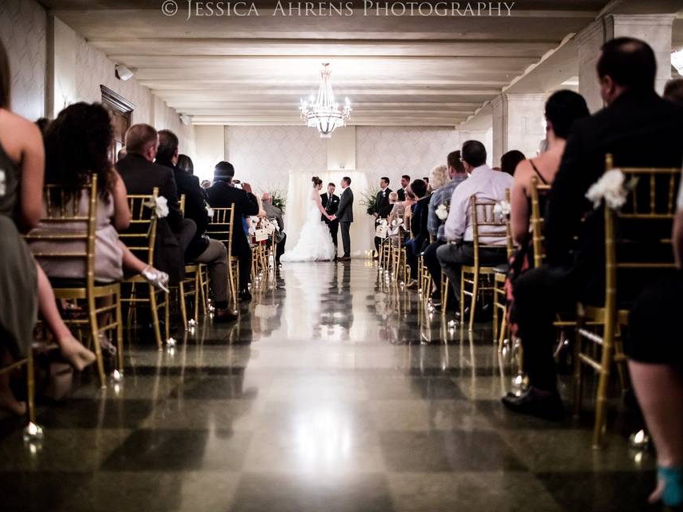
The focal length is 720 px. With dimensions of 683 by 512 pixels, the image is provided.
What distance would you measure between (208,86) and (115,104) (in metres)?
1.84

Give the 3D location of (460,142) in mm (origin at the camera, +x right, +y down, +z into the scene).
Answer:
(2823, -2717, 17139)

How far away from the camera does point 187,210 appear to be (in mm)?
5163

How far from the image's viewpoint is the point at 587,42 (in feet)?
27.4

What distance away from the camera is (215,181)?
676 cm

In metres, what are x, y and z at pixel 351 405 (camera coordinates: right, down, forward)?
(0.04, 0.60, 2.89)

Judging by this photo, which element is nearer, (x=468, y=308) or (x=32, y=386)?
(x=32, y=386)

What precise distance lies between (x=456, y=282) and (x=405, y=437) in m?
3.15

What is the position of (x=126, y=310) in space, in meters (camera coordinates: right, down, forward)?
(-1.64, 0.42, 5.49)

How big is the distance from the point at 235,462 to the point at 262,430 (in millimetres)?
354

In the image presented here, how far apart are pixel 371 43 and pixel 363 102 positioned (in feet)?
14.8

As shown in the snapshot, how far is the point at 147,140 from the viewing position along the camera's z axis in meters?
4.47

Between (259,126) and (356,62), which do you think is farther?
(259,126)

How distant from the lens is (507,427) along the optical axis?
2579mm

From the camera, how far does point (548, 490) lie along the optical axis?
195 centimetres

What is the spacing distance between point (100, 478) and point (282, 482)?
52cm

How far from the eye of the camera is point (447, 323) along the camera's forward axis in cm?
531

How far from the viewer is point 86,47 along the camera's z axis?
30.0ft

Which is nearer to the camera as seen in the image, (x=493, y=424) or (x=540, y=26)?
(x=493, y=424)

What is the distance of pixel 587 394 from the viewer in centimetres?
310

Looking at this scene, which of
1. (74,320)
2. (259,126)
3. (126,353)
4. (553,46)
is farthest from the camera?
(259,126)

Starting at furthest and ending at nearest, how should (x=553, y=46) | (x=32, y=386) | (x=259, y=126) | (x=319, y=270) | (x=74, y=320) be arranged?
(x=259, y=126) → (x=319, y=270) → (x=553, y=46) → (x=74, y=320) → (x=32, y=386)

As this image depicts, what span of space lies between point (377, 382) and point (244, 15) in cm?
546
